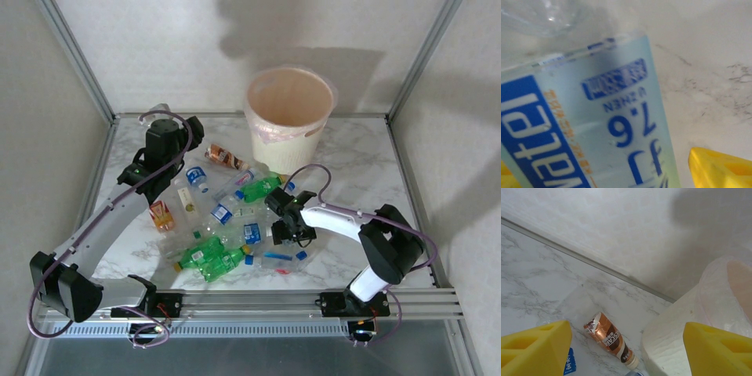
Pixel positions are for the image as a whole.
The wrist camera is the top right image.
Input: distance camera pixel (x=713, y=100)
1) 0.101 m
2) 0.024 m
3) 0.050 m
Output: 1
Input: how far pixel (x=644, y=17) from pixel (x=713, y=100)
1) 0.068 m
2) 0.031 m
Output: 1
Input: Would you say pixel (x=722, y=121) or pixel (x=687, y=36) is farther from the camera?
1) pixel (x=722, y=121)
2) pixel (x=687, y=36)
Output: 1
